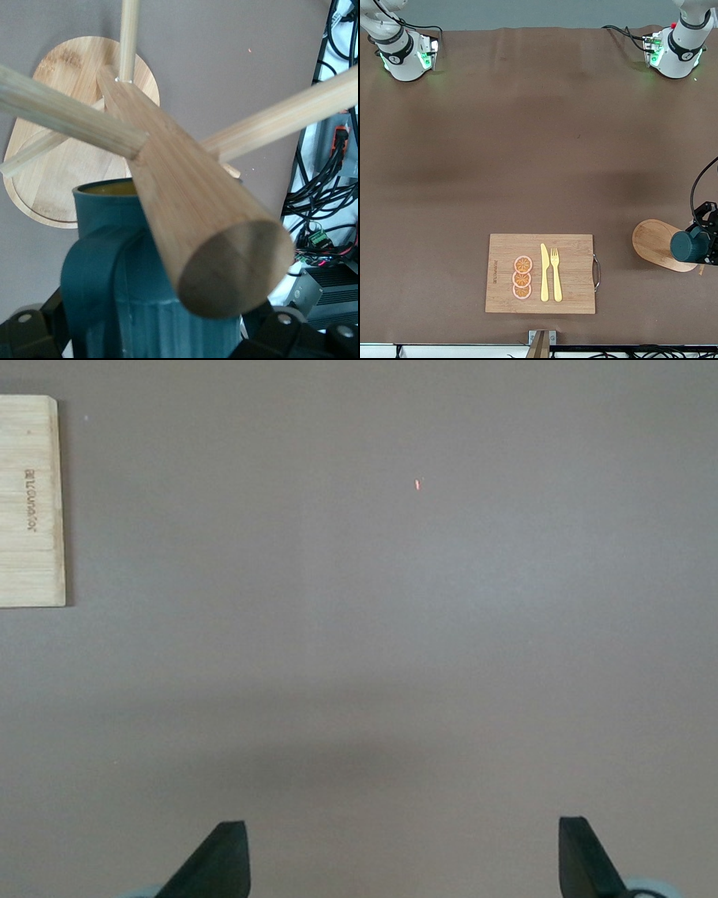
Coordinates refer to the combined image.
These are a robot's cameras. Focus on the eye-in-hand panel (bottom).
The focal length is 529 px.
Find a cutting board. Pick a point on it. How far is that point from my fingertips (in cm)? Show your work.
Where the fingertips would meet: at (404, 828), depth ≈ 16.4 cm
Cutting board: at (35, 498), depth ≈ 58.8 cm
Forward = object depth - fingertip depth = 58.8 - 16.4 = 42.4 cm
Right of the fingertips ≈ -44.5 cm
Down from the fingertips ≈ -21.5 cm
Distance = √(forward² + right² + down²) = √(42.4² + (-44.5)² + (-21.5)²) = 65.1 cm
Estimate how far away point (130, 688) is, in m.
0.620
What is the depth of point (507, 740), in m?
0.638
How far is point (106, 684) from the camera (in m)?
0.619
